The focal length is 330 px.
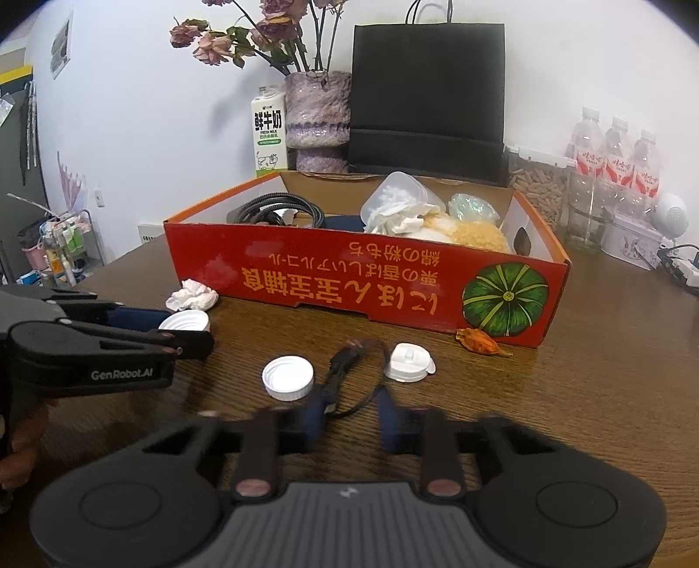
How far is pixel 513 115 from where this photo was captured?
44.5cm

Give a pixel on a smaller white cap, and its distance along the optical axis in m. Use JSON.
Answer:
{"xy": [287, 377], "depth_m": 0.186}

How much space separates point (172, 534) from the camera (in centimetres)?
3.8

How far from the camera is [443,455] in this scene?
2.67 inches

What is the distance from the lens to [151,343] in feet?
0.49

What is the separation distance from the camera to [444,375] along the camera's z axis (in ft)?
0.65

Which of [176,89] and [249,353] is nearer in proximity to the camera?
[249,353]

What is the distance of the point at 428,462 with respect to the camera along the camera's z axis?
0.215 feet

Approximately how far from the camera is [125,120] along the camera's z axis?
32.37 inches

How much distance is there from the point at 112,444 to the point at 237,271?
165mm

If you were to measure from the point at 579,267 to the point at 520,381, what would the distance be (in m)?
0.26

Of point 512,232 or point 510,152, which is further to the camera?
point 510,152

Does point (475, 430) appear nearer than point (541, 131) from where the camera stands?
Yes

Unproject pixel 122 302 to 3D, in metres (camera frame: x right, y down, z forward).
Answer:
(-0.238, -0.014, 0.280)

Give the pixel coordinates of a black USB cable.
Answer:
[334, 379]

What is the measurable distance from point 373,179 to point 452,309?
10.04 inches

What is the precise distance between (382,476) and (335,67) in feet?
2.27

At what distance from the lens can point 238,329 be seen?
0.783 ft

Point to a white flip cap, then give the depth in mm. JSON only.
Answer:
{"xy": [409, 361], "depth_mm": 194}

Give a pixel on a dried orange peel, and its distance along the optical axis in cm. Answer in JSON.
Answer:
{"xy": [481, 342], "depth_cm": 20.7}

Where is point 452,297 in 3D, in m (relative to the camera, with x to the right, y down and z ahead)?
(0.068, -0.012, 0.210)
